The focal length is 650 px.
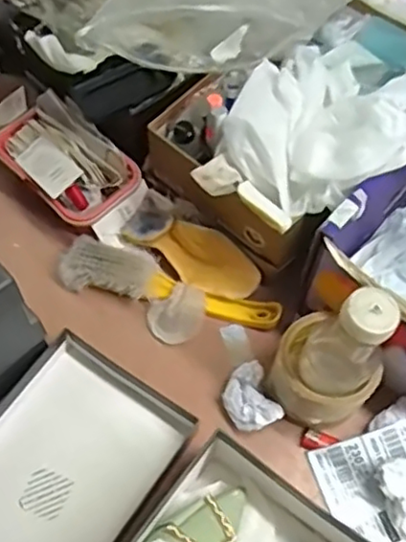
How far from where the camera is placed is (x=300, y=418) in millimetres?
601

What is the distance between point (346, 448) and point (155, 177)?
34.2 centimetres

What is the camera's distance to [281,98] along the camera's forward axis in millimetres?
601

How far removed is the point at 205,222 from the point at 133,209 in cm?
8.6

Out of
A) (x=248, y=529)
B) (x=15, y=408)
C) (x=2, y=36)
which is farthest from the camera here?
(x=2, y=36)

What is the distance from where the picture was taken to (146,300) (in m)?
0.675

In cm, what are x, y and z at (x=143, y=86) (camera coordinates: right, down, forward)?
(-6.2, -18.8, 66.4)

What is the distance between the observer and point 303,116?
60.1 cm

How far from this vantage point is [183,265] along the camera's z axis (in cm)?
69.1

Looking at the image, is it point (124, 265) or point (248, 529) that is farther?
point (124, 265)

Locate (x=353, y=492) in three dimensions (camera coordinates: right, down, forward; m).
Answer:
(0.136, 0.202, 0.594)

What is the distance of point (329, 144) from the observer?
584mm

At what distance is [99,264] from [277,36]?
0.980ft

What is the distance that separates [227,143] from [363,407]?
27.9cm

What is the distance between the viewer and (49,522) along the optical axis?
574 mm

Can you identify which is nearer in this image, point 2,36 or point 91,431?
point 91,431

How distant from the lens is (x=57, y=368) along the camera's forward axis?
0.632 meters

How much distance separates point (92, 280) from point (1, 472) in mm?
208

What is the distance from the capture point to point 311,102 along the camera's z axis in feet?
1.976

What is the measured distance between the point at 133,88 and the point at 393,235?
29.9 cm

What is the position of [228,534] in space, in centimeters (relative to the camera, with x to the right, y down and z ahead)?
(2.0, 22.0, 53.6)

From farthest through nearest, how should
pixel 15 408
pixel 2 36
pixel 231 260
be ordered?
pixel 2 36, pixel 231 260, pixel 15 408
